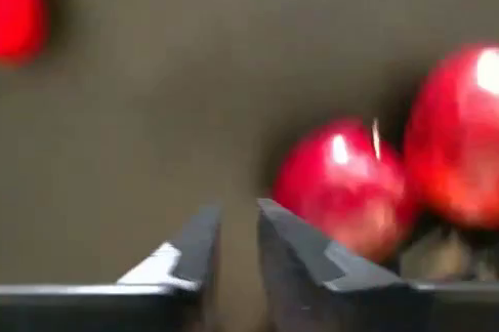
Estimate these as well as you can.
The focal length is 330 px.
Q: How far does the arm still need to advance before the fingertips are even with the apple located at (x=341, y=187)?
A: 76 mm forward.
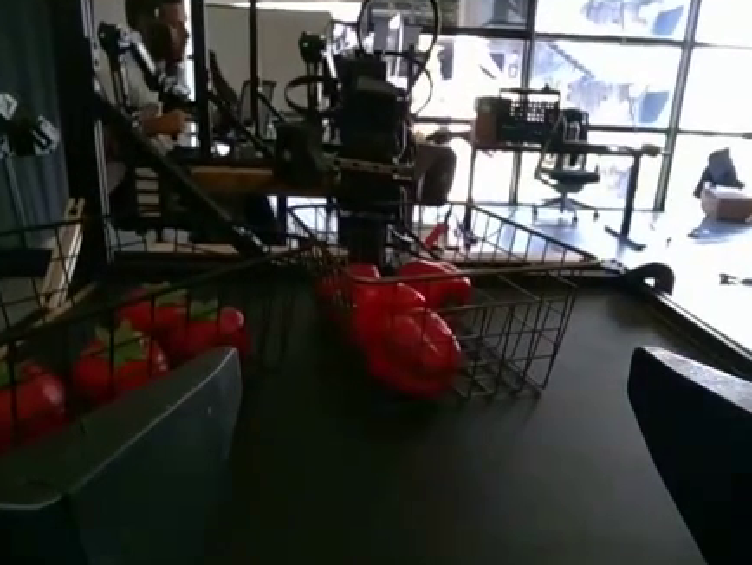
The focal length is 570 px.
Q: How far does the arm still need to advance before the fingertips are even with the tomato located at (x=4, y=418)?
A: 201 mm forward.
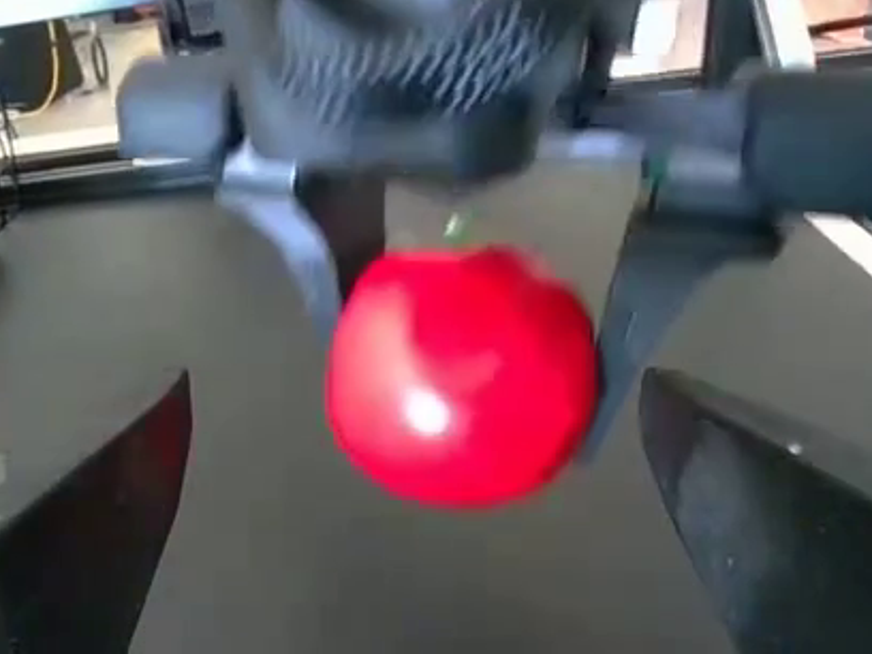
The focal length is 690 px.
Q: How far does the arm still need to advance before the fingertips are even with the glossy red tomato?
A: 37 mm forward.
